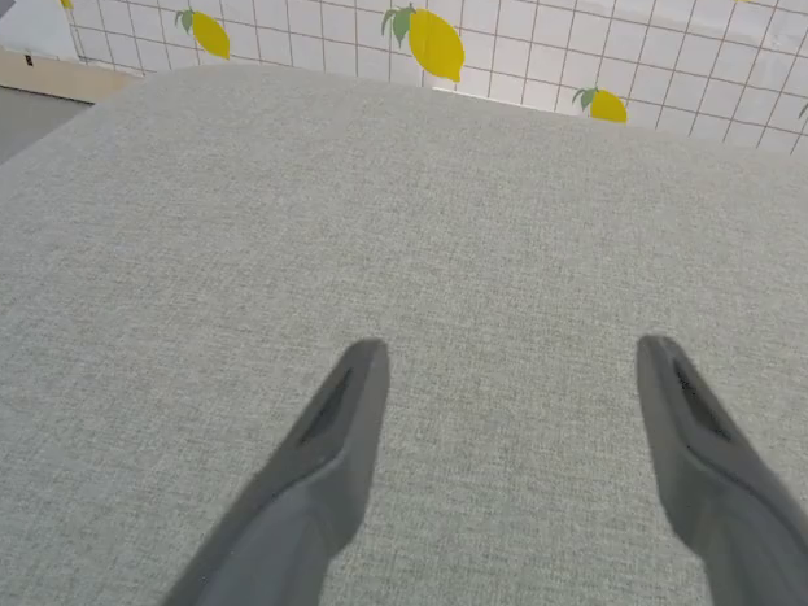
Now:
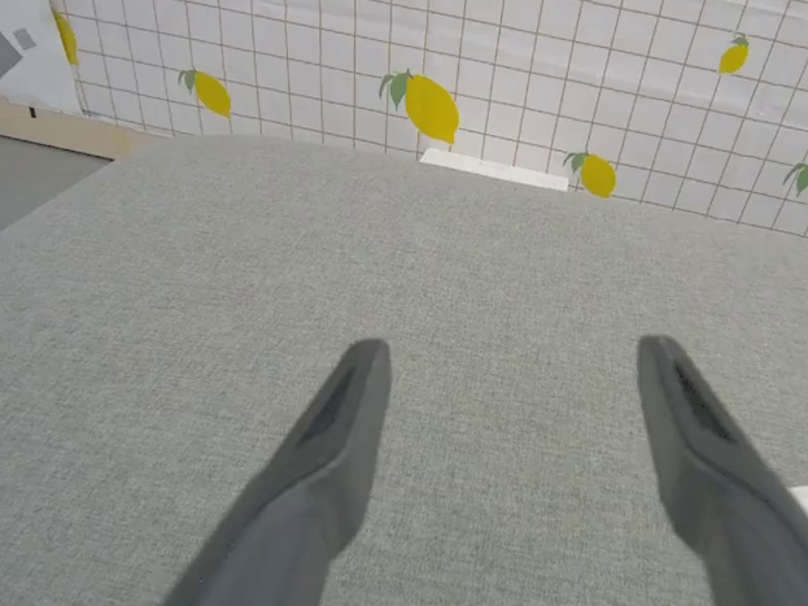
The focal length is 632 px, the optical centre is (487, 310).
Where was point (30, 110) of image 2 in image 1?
[26, 58]
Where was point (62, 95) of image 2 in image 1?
[58, 41]
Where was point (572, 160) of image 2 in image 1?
[582, 96]
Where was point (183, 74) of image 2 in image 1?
[180, 15]
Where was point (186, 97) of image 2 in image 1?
[184, 40]
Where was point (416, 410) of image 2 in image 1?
[437, 325]
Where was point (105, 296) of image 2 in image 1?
[116, 220]
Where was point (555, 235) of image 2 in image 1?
[571, 157]
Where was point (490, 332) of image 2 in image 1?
[509, 251]
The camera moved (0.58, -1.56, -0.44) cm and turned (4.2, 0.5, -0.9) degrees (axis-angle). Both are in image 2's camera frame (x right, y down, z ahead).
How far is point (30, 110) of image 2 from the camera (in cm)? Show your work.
Same point in image 1: (26, 58)
Lens distortion: too large to triangulate
Estimated depth: about 101.8 cm
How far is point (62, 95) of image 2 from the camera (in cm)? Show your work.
Same point in image 1: (58, 41)
Lens distortion: too large to triangulate
Estimated depth: about 98.8 cm
